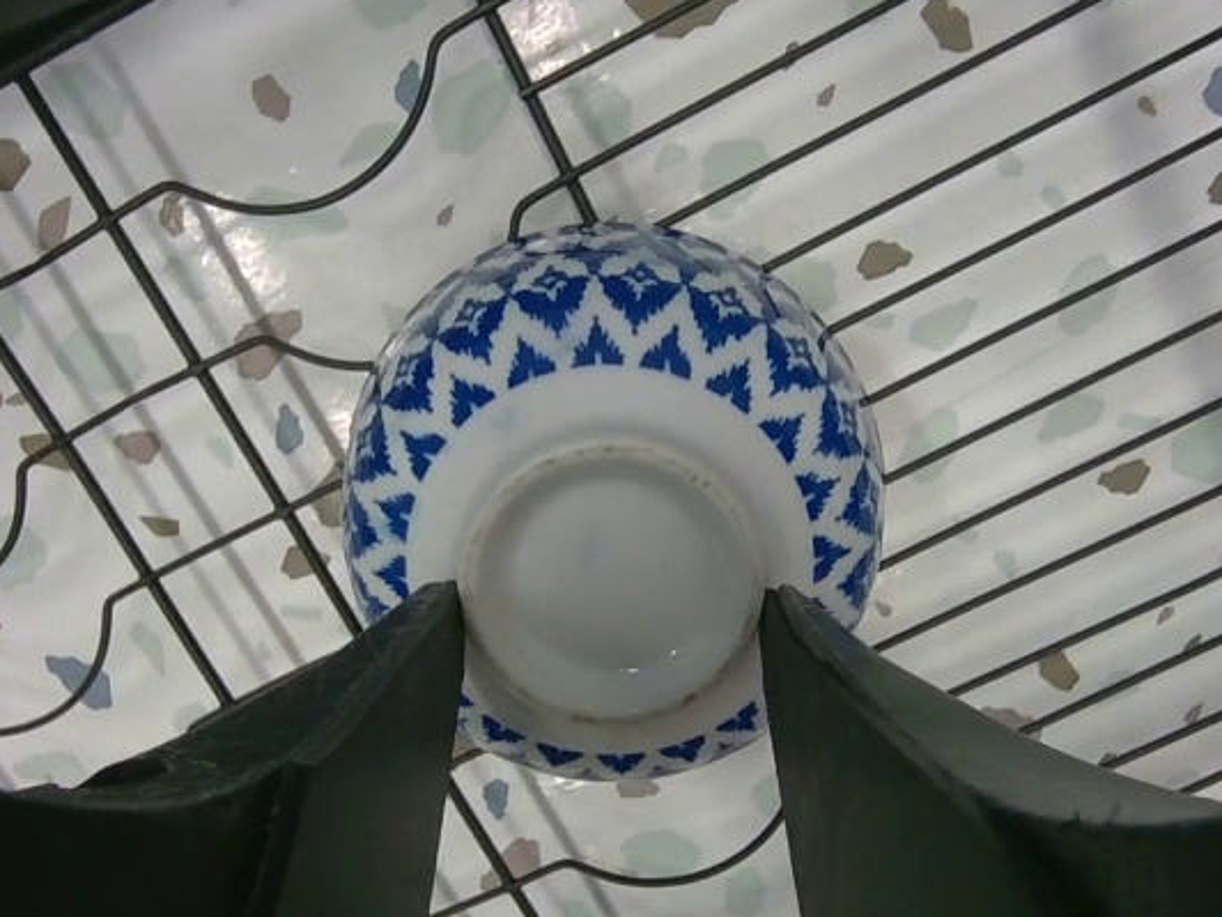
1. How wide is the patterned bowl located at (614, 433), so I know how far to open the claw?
0.080 metres
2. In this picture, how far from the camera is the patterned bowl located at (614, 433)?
0.144 metres
